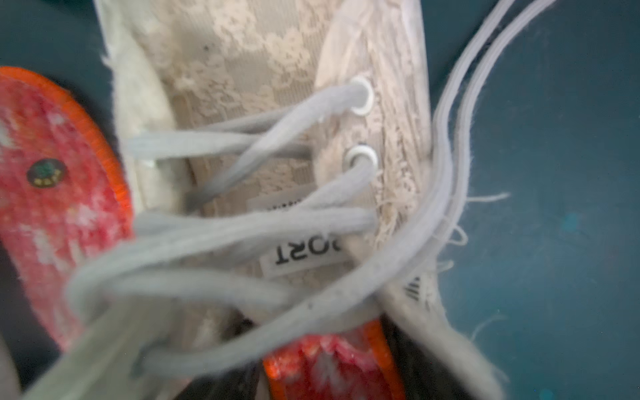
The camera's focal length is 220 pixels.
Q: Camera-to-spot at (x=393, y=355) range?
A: 0.076 m
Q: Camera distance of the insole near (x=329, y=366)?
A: 0.079 m
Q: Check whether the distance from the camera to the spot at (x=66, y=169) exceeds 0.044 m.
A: Yes
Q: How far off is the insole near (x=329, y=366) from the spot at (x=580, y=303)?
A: 0.144 m
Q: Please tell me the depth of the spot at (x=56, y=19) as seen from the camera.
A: 0.102 m
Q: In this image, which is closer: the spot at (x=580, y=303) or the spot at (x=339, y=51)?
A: The spot at (x=339, y=51)
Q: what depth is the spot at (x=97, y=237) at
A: 0.108 m
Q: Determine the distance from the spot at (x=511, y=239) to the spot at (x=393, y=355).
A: 0.089 m
